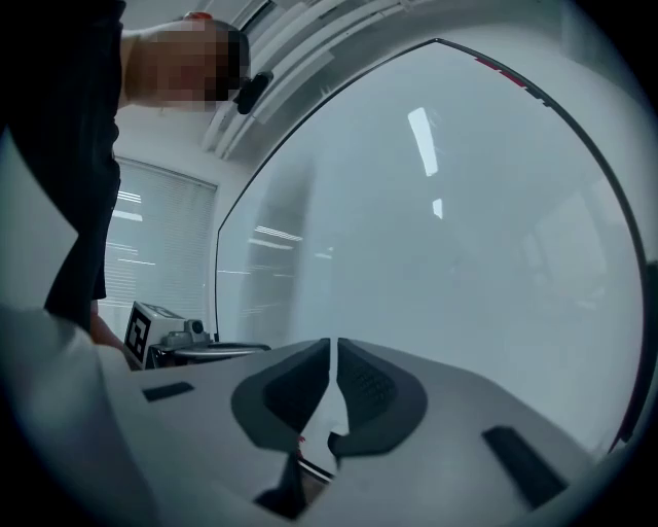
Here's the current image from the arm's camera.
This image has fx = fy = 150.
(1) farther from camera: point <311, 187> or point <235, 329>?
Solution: Probably point <235, 329>.
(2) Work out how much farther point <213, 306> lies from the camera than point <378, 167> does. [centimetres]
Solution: I'd say 75.5 centimetres.
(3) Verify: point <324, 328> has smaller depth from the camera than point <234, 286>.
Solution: Yes.
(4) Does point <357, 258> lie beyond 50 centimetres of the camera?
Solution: No.
